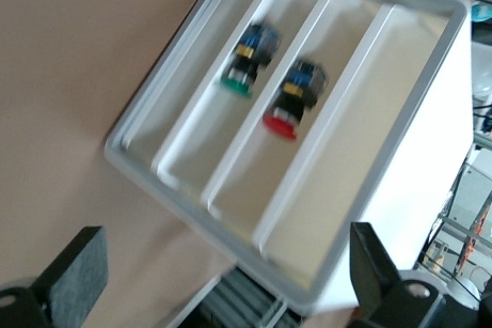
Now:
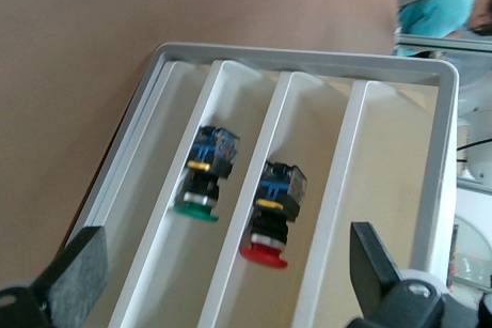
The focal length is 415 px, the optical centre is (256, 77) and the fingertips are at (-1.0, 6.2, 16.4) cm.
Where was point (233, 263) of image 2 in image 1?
[254, 127]
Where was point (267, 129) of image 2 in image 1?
[302, 33]
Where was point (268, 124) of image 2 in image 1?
[304, 29]
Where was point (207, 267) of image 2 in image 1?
[234, 129]
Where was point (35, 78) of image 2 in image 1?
out of view
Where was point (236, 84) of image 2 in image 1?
out of view
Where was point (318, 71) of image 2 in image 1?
out of view
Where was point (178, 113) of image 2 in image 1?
[237, 11]
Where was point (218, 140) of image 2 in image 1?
[262, 37]
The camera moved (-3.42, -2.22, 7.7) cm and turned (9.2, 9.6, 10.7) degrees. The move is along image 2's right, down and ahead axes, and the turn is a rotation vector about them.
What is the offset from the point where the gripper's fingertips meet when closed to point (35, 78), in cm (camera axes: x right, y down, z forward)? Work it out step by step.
Same point in image 1: out of view, so can't triangulate
Depth: about 32.3 cm
Right of the camera = (x - centre x) * depth / focal length = (35 - 256) * 32.3 / 415 = -17.2 cm
Down from the camera = (y - centre y) * depth / focal length = (78 - 77) * 32.3 / 415 = 0.1 cm
From the fingertips = (right, down, depth) - fingertips = (-17.2, 0.1, 32.3) - (-1.0, 6.2, 16.4) = (-16.2, -6.1, 15.9) cm
Between the fingers? no
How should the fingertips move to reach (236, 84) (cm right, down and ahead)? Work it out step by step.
Same point in image 1: out of view, so can't triangulate
Depth: about 39.7 cm
Right of the camera = (x - centre x) * depth / focal length = (236 - 256) * 39.7 / 415 = -1.9 cm
Down from the camera = (y - centre y) * depth / focal length = (84 - 77) * 39.7 / 415 = 0.7 cm
From the fingertips = (right, down, depth) - fingertips = (-1.9, 0.7, 39.7) - (-1.0, 6.2, 16.4) = (-0.9, -5.5, 23.3) cm
Between the fingers? no
